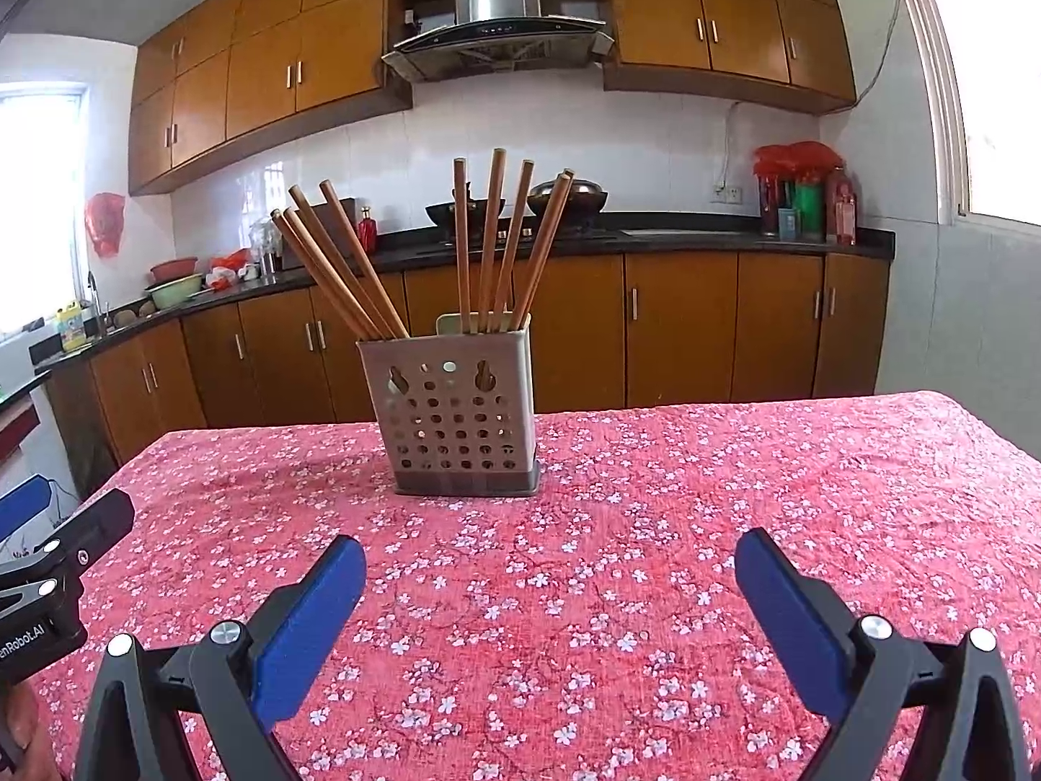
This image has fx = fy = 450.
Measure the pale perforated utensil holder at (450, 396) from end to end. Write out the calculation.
Physical size: about 15.2 cm
Opposite edges: (443, 315), (455, 495)
Size in the image = sqrt((455 - 443)^2 + (495 - 315)^2) = 180 px
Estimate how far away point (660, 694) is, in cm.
18.8
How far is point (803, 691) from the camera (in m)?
0.07
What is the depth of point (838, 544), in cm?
26.6
